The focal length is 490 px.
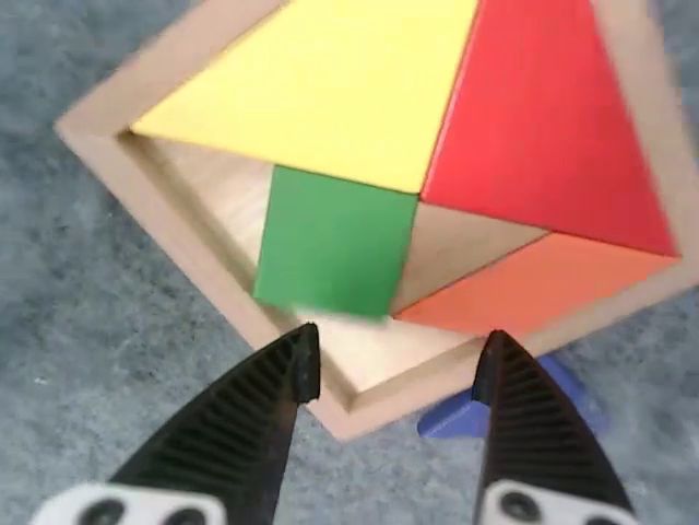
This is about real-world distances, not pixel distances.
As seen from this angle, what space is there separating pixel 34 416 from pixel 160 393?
1.85 inches

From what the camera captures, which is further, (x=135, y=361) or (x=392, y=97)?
(x=135, y=361)

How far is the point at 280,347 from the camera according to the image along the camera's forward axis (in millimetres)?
116

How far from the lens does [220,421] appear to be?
9.3cm

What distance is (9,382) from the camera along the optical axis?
16.3 cm

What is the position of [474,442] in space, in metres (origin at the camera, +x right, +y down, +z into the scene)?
(0.040, 0.063, 0.172)

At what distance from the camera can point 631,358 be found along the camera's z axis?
0.505 feet

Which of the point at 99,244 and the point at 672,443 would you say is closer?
the point at 99,244

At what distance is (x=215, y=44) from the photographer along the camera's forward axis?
10.7 cm

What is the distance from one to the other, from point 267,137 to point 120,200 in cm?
4.2

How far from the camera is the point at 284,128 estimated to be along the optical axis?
0.115 meters

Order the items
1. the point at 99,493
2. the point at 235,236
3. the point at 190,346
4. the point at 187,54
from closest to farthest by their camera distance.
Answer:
the point at 99,493 → the point at 187,54 → the point at 235,236 → the point at 190,346

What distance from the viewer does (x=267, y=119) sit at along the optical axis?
114 millimetres

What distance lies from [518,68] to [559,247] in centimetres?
4.5

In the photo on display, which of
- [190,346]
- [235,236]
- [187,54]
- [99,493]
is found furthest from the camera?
[190,346]

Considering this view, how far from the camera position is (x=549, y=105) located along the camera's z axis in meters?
0.112

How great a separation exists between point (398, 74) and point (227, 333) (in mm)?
91

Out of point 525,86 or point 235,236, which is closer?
point 525,86

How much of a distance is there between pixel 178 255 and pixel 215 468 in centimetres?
6.7

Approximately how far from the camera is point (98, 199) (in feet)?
0.435

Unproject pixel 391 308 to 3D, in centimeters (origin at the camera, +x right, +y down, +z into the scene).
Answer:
(0.9, 1.3, 13.9)

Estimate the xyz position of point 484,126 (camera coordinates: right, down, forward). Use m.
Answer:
(0.029, -0.031, 0.114)

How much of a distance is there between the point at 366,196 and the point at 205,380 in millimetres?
85
